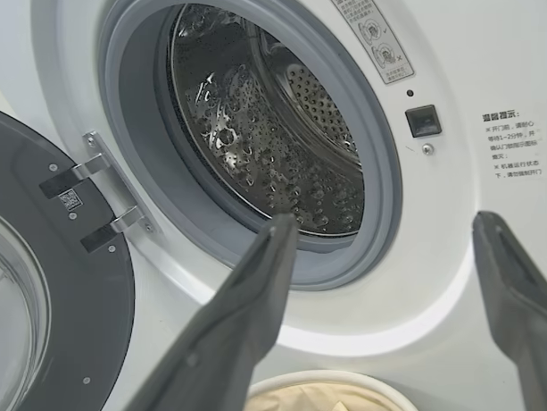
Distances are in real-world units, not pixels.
The spot at (4, 138) lies at a distance from the spot at (336, 274) of about 35.9 centimetres.
The camera sees the spot at (16, 154) at a depth of 51.3 centimetres.
The range from the camera to the spot at (4, 138) is 50.5 centimetres.
The spot at (3, 72) lies at roughly 55.1 centimetres from the camera.
Measured in 3D, the distance from the spot at (324, 35) to the spot at (16, 154) is 36.2 centimetres.
From the lens, the spot at (324, 35) is about 30.5 centimetres away.
Depth comparison of the spot at (484, 409) and the spot at (37, 270): the farther is the spot at (37, 270).
The range from the camera to the spot at (336, 274) is 46.1 centimetres.
